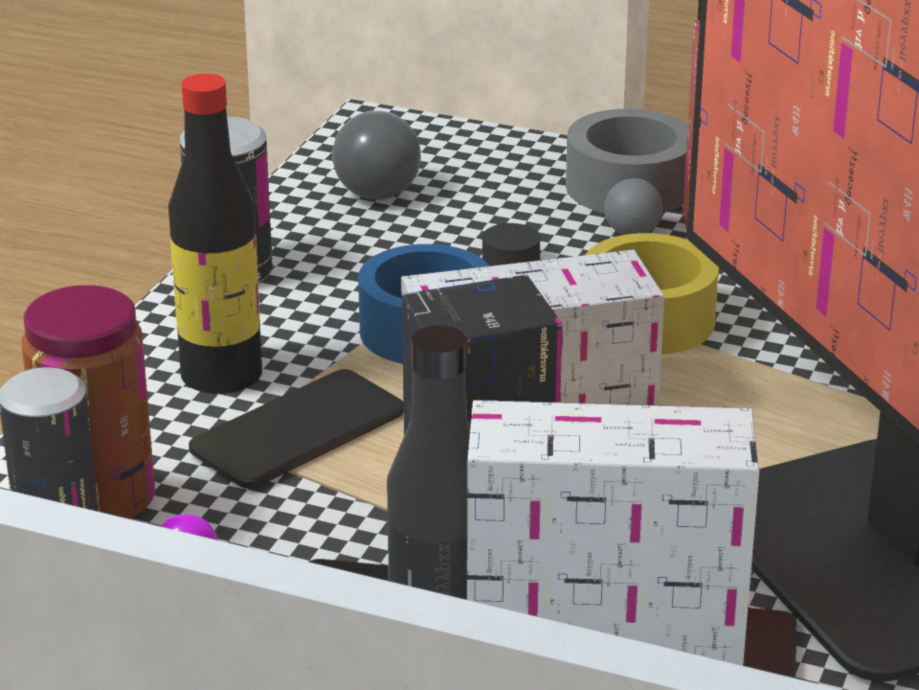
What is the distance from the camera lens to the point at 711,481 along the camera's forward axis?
115.7 cm

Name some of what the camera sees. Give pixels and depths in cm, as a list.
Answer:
- cap (510,244): 175.6 cm

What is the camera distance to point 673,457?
116.0cm

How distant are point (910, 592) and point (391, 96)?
5.563 ft

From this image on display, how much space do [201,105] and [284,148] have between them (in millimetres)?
1569

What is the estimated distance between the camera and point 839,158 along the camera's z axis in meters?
1.380

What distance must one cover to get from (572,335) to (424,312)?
0.795ft

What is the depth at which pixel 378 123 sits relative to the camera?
183.9 centimetres

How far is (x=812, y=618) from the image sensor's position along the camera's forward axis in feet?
4.498

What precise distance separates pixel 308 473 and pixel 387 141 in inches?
15.84

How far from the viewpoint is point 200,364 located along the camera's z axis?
160.5cm

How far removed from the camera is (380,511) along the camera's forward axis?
1490mm

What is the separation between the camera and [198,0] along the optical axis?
4.145m

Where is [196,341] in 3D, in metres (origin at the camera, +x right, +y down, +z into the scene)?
(-0.187, -0.002, 1.596)

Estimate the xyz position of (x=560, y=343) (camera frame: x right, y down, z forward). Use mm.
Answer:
(60, -1, 1328)

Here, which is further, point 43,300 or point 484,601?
point 43,300

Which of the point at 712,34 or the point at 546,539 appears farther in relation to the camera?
the point at 712,34
